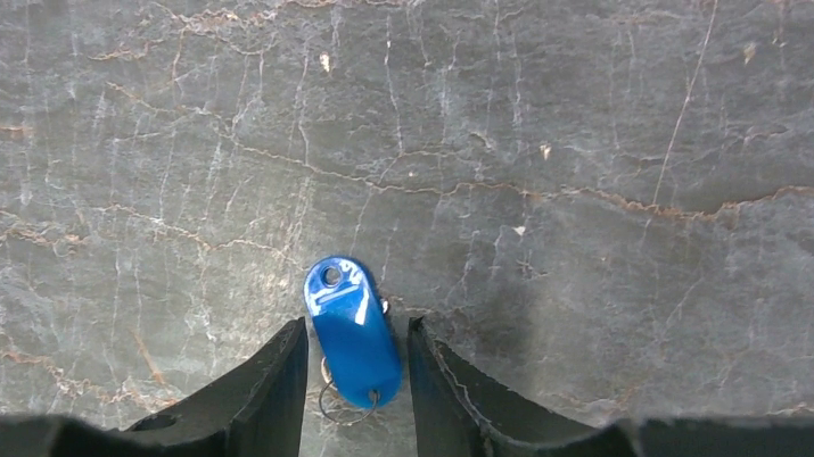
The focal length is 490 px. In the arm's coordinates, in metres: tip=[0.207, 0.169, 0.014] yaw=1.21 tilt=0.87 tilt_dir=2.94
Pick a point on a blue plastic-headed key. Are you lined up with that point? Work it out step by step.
Blue plastic-headed key: at (343, 301)
Spot straight below the gripper: (357, 329)
Gap right in the image ~ -0.004 m
Gap up in the image ~ 0.009 m
Image right, in the arm's axes = (cos(yaw), sin(yaw)) = (cos(1.21), sin(1.21)) = (0.353, 0.936)
Image up, in the arm's axes = (-sin(yaw), cos(yaw)) = (-0.936, 0.353)
Move = gap right * image right + gap up * image up = -0.004 * (0.353, 0.936) + 0.009 * (-0.936, 0.353) = (-0.010, -0.001) m
Goal = tip + move = (0.207, 0.169) + (-0.010, -0.001) = (0.197, 0.168) m
Length of the move = sqrt((-0.010)**2 + (-0.001)**2) = 0.010 m
Lined up (within 0.02 m)? 0.010 < 0.02, so yes
